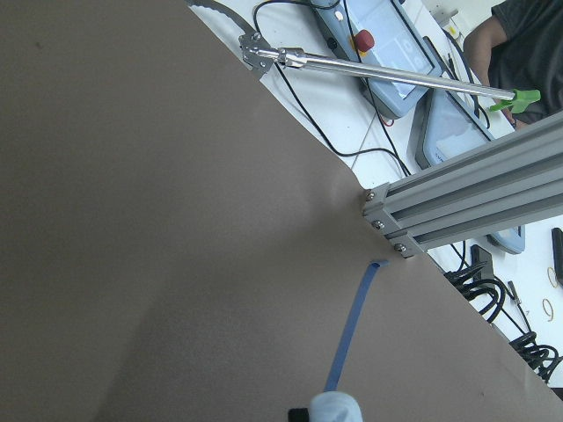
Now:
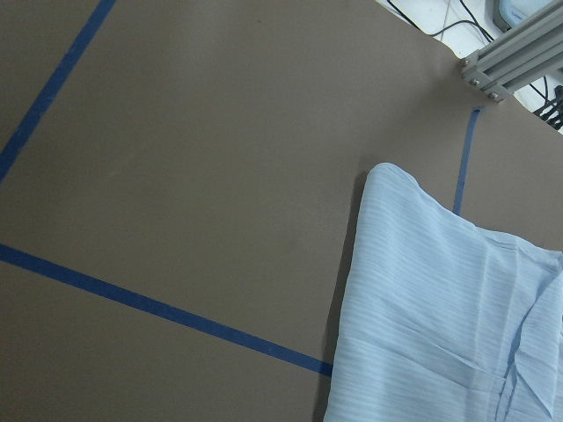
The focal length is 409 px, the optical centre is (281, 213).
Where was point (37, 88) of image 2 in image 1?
out of view
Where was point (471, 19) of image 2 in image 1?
[392, 150]
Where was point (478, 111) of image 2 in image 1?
[377, 265]
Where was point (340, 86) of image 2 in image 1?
[164, 186]
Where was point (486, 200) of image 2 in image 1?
[368, 406]
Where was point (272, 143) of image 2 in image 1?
out of view
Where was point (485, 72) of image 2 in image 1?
[393, 215]
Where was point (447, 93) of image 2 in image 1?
[338, 232]
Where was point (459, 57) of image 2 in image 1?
[364, 187]
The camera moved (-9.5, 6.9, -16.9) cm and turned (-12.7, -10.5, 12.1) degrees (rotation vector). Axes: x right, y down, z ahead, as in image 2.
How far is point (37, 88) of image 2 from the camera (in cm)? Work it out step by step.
Match in image 1: out of view, so can't triangulate
Depth by eye ≈ 30.4 cm
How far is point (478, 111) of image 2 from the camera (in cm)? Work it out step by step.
Match in image 1: (377, 265)
Lens distortion: small
With the camera's turn undone = (377, 265) rotated by (12.7, 10.5, -12.1) degrees = (460, 144)
Parallax in y = 144 - 111 = 33 px
Pixels from centre = 144 - 213 = -69 px
Depth = (focal length * move down - pixels from centre * move ahead) / parallax = (409 * 6.9 - (-69) * (-16.9)) / 33 = (2822.1 - 1166.1) / 33 = 1656 / 33 = 50.2 cm
